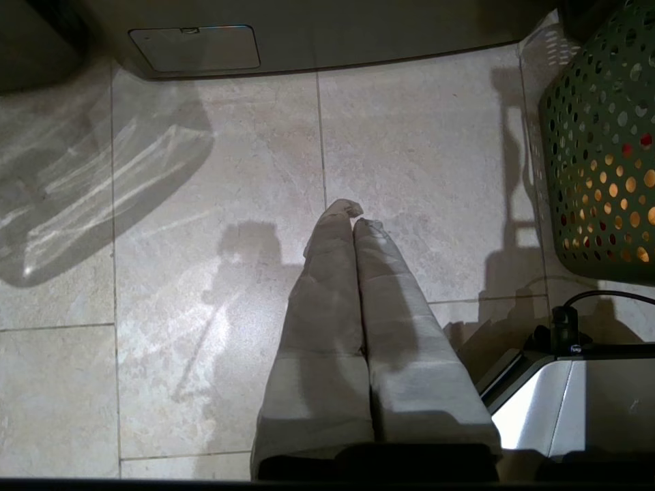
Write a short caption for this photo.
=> Fabric-covered gripper above a tiled floor
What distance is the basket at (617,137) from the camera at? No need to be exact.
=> I'd estimate 20 inches.
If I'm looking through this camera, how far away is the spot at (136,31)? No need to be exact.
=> Close to 22 inches.
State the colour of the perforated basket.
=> The perforated basket is green.
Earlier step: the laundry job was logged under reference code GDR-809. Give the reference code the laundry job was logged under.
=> The laundry job was logged under GDR-809.
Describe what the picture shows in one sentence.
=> Two pale, fabric-covered gripper fingers reach out over a light tiled floor, with a perforated basket on the right and shadows across the tiles.
